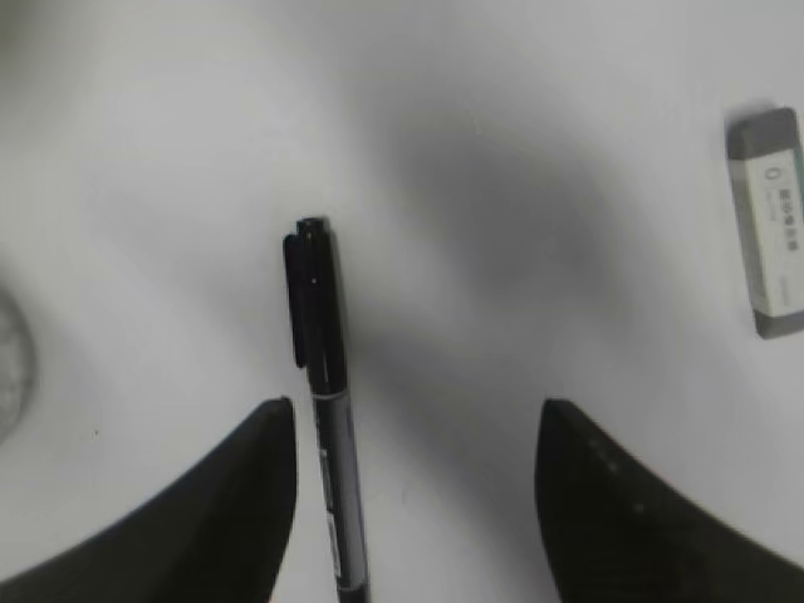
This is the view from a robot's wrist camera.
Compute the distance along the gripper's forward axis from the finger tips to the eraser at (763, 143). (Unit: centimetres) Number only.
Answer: 6.8
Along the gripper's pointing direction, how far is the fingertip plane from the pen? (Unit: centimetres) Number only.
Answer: 5.7
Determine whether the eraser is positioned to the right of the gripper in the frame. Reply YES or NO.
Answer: YES
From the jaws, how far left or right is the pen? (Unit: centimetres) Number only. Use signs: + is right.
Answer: -2.6
